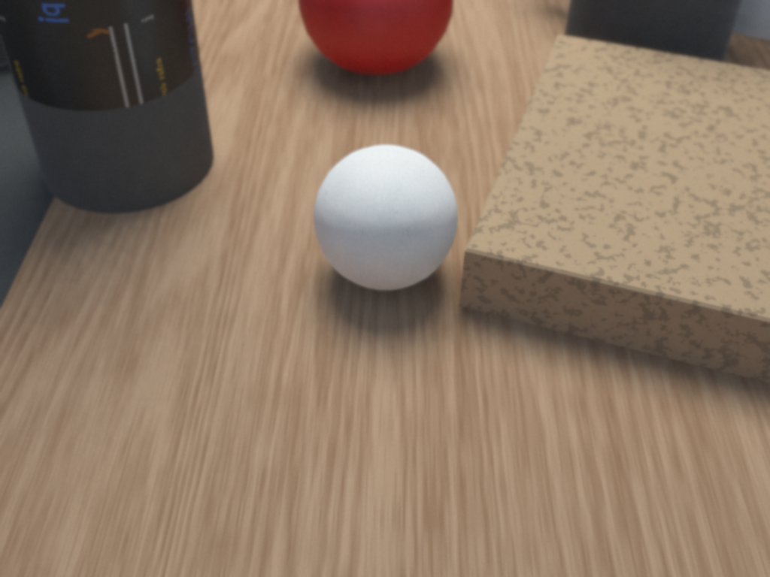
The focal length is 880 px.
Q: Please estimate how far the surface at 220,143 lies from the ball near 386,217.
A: Approximately 11.1 centimeters
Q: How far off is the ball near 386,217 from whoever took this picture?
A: Approximately 24.2 centimeters
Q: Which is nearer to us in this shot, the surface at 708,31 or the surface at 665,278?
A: The surface at 665,278
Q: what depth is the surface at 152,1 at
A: Approximately 25.6 centimeters
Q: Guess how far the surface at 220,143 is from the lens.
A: Approximately 32.7 centimeters
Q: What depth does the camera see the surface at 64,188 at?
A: Approximately 29.4 centimeters
